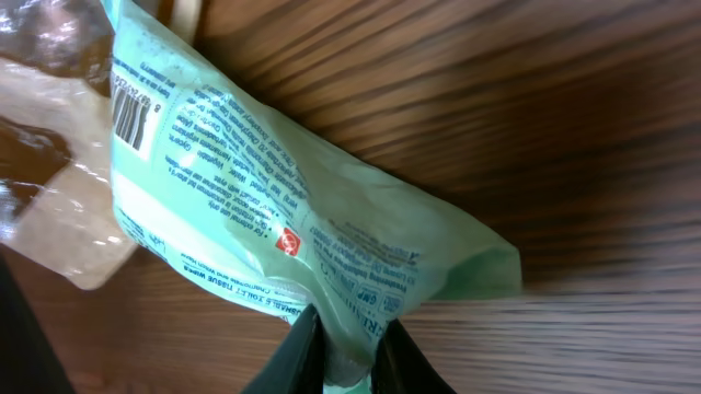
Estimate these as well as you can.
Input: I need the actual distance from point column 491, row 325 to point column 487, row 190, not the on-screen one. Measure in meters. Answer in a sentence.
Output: In the real scene, point column 491, row 325 and point column 487, row 190 are separated by 0.04 meters, point to point.
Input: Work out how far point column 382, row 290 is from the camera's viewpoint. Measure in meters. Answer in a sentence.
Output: In this image, the depth of point column 382, row 290 is roughly 0.08 meters.
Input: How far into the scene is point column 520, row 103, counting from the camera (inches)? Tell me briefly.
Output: Point column 520, row 103 is at a depth of 3 inches.
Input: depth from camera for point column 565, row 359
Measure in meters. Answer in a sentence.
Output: Along the camera's viewing axis, point column 565, row 359 is 0.10 meters out.
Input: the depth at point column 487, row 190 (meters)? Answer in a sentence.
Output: Along the camera's viewing axis, point column 487, row 190 is 0.09 meters out.
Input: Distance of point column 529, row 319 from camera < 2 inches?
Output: No
